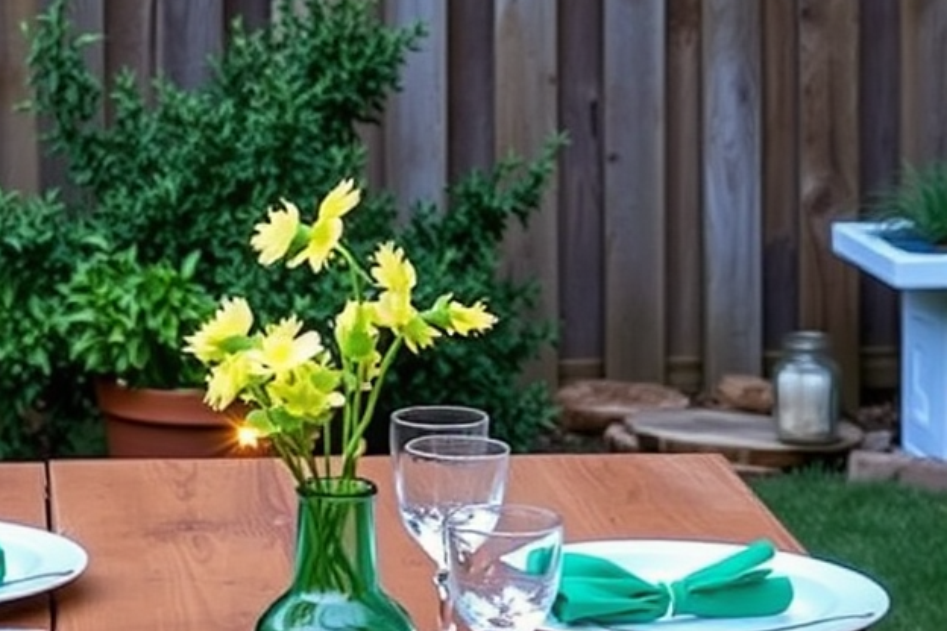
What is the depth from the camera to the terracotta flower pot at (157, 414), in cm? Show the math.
Edge pixels: (101, 421), (231, 422)
Real span across the view ≈ 21.6 cm
Span in the image = √((231 - 101)² + (422 - 421)²) = 130 px
Focal length ≈ 2680 px
Distance = focal length × real span / span in the image = 2680 × 21.6 / 130 = 445.3 cm
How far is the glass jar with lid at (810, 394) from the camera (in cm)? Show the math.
Edge pixels: (806, 330), (805, 444)
Real span across the view ≈ 22.3 cm
Span in the image = √((806 - 805)² + (444 - 330)²) = 114 px
Distance = focal length × real span / span in the image = 2680 × 22.3 / 114 = 524.2 cm
